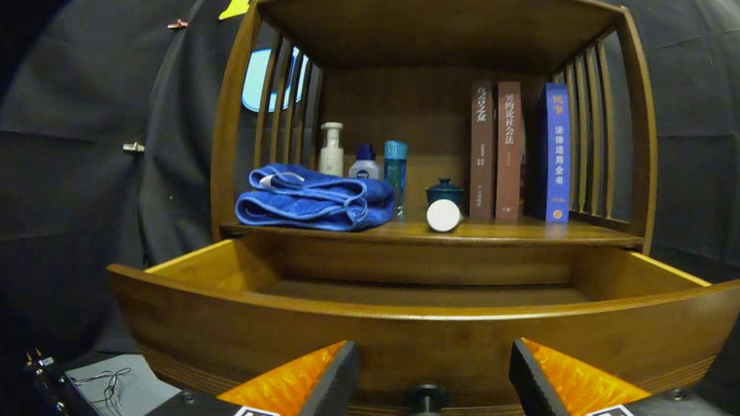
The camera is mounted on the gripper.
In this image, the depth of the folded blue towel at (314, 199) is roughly 36.0 centimetres.
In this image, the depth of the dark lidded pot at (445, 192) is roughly 54.6 centimetres.
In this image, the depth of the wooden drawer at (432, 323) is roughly 14.0 centimetres.
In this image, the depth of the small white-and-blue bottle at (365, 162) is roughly 58.1 centimetres.
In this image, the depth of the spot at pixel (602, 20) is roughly 28.5 centimetres.
